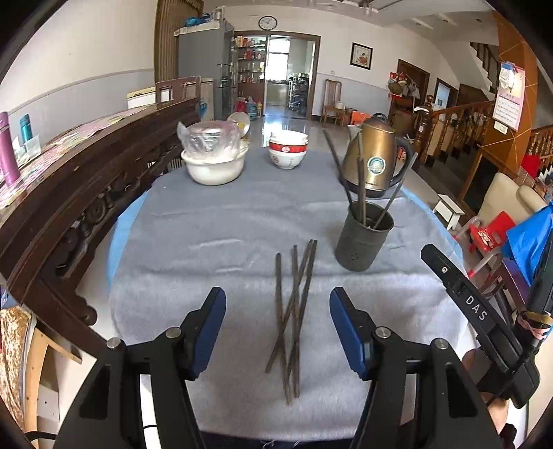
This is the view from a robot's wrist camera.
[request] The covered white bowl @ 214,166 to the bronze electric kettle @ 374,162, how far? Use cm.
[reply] Around 41.4 centimetres.
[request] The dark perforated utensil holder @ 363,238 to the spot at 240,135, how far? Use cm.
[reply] Around 45.3 centimetres.
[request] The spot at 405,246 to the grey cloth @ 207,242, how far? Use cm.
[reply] Around 42.6 centimetres.
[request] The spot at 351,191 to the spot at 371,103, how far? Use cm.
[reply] Around 466.9 centimetres.
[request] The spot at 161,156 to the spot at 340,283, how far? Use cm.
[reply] Around 68.6 centimetres.
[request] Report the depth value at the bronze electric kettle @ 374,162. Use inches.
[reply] Roughly 19.5 inches.
